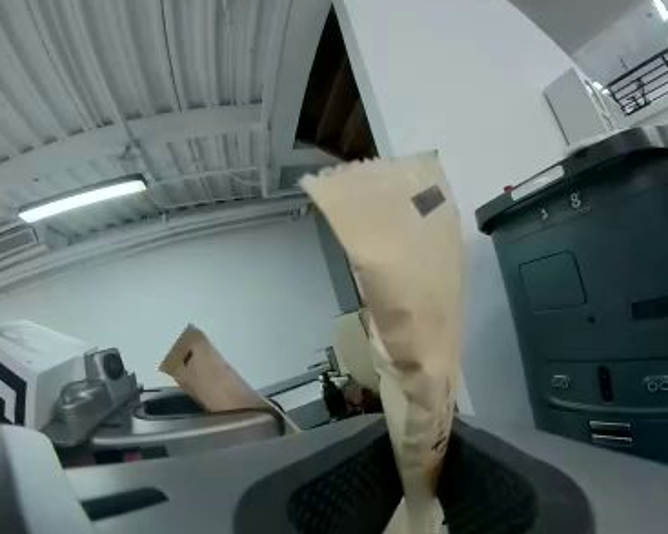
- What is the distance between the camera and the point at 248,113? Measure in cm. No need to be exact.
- roughly 210 centimeters
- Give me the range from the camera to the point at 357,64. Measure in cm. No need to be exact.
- roughly 99 centimeters
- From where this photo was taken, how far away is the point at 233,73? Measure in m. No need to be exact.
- roughly 1.77 meters
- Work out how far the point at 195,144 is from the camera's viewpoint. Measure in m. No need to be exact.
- roughly 2.41 meters
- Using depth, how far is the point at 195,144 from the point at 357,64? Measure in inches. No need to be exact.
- roughly 78 inches
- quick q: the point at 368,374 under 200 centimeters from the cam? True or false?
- true
